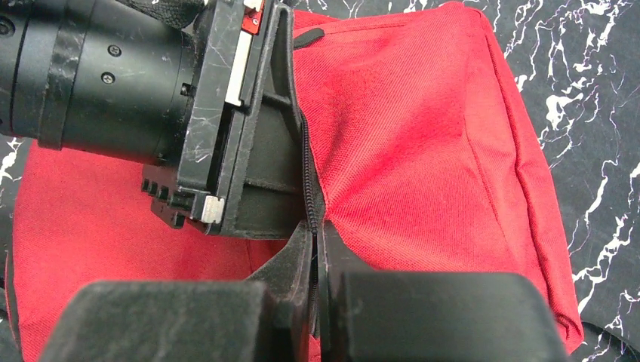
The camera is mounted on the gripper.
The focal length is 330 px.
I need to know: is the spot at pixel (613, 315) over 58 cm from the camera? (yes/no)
No.
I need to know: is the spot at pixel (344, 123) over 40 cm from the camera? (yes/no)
No.
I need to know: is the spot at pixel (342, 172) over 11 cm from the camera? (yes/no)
Yes.
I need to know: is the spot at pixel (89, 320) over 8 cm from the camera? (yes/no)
No.
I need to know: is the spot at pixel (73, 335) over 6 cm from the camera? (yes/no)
No.
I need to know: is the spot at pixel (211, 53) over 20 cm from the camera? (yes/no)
No.
